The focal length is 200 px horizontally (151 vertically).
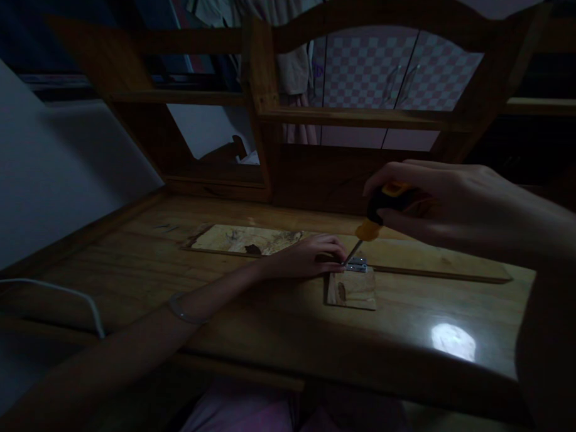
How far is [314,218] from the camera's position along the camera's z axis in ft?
1.52

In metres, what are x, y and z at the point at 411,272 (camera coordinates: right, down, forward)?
(0.199, 0.122, 0.297)

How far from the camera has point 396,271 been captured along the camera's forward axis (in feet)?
0.98

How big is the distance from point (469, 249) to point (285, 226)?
0.35 metres

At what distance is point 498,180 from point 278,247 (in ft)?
1.05

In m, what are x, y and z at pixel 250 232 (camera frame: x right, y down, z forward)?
(-0.074, 0.045, 0.409)

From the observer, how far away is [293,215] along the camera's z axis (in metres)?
0.48

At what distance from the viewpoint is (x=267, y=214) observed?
48.8 cm

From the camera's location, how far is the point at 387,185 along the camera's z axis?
0.16 m

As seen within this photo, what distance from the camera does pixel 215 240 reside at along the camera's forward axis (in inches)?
15.64

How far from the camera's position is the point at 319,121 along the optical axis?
326mm

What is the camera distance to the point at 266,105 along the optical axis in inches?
14.23

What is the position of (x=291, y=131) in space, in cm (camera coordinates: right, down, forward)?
(1.8, -58.9, 102.0)

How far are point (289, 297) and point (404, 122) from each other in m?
0.40

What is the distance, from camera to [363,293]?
28.2cm

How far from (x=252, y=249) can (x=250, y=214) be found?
0.493 feet
